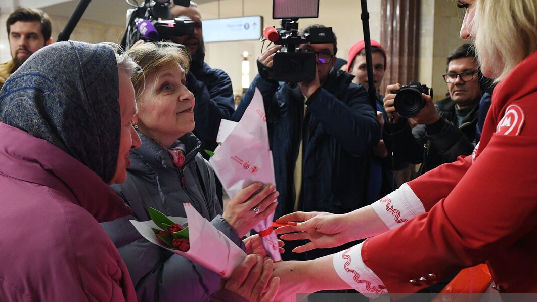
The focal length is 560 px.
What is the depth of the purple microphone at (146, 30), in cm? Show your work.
Opposite edges: (141, 19), (153, 41)
Actual size across the view ~ 11.3 cm
Size in pixels = sqrt((153 - 141)**2 + (41 - 19)**2) = 25 px
Distance = focal length * actual size / size in pixels = 560 * 11.3 / 25 = 253.1 cm
